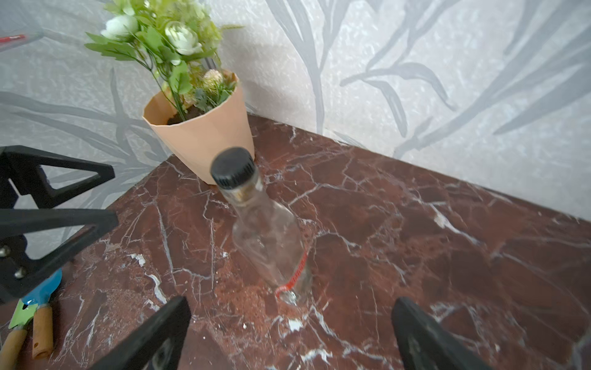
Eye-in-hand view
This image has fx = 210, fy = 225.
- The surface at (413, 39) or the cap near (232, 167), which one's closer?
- The cap near (232, 167)
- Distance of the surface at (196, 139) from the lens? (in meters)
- Approximately 0.380 meters
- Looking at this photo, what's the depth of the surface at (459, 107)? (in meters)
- Approximately 0.350 meters
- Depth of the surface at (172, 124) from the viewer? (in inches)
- Approximately 18.5 inches
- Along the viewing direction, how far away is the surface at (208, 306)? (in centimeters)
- Approximately 34.7 centimeters
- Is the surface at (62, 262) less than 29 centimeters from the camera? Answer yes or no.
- Yes
